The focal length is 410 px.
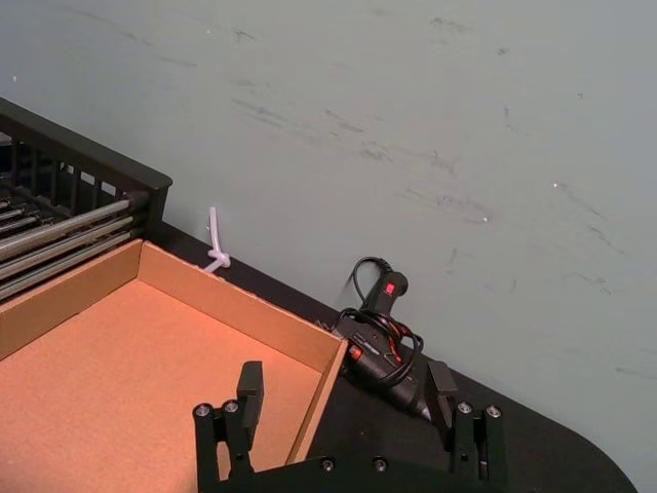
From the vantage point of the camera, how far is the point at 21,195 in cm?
38.3

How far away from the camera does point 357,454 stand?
0.943ft

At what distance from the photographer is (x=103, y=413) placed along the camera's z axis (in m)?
0.25

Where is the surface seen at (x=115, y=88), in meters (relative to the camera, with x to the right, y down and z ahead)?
(-0.238, -0.181, 0.443)

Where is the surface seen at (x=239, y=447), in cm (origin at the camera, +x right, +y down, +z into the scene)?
(-3.3, 7.0, 14.5)

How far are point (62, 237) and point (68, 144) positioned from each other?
0.368 ft

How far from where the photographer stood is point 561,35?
30.6 cm

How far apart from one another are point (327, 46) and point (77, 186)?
10.27 inches

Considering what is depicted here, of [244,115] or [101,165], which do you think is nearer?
[101,165]

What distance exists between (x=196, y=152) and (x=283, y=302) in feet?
0.62

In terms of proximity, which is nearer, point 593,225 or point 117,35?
point 593,225

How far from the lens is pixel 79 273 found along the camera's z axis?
0.951 feet

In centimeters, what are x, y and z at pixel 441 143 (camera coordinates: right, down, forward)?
(9.9, -9.7, 35.8)

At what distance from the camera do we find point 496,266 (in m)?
0.38

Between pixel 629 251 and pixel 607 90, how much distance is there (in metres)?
0.13

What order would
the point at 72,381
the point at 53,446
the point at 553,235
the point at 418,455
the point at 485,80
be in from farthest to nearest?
the point at 553,235 > the point at 485,80 > the point at 418,455 > the point at 72,381 > the point at 53,446

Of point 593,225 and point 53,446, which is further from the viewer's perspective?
point 593,225

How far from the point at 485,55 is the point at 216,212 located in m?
0.31

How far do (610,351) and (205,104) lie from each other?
463mm

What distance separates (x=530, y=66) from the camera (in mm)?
318

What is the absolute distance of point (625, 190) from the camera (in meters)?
0.33

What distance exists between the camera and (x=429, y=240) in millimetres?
391

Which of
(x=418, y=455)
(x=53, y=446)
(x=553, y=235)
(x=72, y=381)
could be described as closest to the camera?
(x=53, y=446)
